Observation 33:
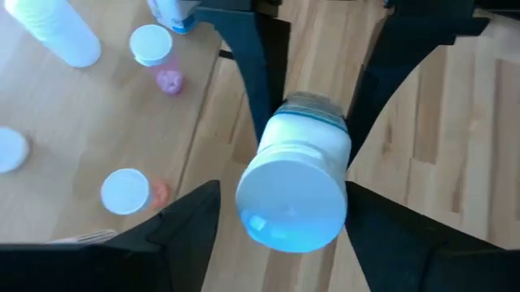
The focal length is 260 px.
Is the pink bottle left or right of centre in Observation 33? Left.
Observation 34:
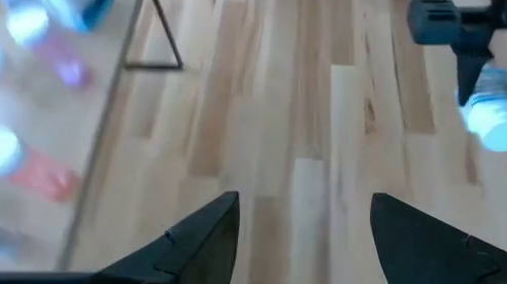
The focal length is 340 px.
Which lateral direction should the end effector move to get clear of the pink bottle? Right.
